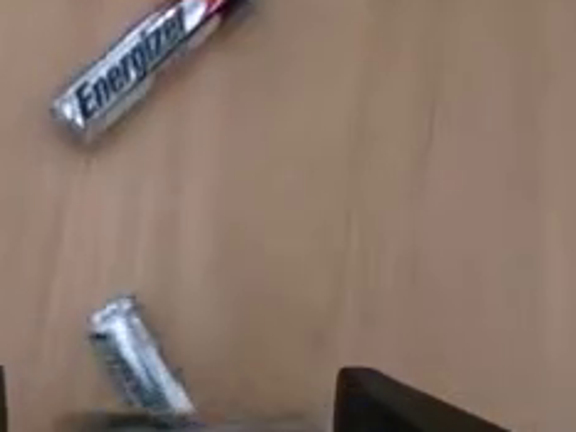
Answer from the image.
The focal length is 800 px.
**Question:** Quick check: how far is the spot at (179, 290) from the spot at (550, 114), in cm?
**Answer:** Approx. 7.3 centimeters.

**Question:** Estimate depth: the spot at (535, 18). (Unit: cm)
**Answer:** Approx. 16.1 centimeters.

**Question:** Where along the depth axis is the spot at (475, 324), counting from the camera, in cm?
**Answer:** Approx. 14.4 centimeters.

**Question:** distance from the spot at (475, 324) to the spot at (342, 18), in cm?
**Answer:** Approx. 6.0 centimeters.

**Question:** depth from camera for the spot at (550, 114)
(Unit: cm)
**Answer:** Approx. 15.6 centimeters.

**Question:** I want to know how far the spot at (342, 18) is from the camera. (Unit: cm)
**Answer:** Approx. 15.5 centimeters.

